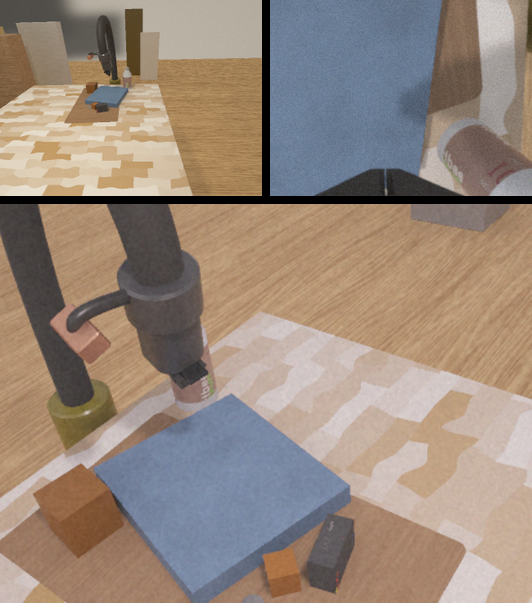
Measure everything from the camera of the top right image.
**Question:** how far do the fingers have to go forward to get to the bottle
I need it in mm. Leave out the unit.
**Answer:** 56

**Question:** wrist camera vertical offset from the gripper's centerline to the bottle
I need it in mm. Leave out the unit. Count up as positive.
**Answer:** -55

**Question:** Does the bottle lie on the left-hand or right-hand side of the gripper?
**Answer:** right

